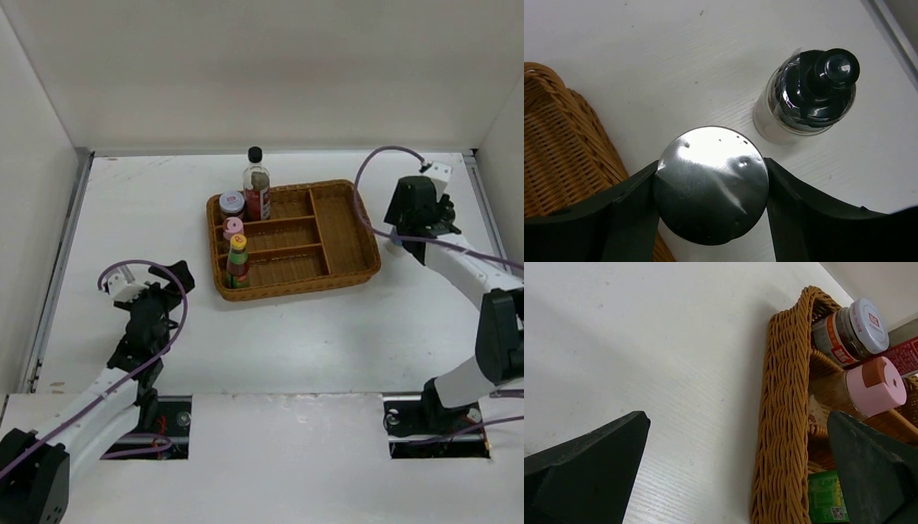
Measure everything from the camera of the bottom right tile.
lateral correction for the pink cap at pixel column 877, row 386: Right
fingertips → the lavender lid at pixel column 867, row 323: 0.221 meters
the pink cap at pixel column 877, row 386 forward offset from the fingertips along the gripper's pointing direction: 0.081 meters
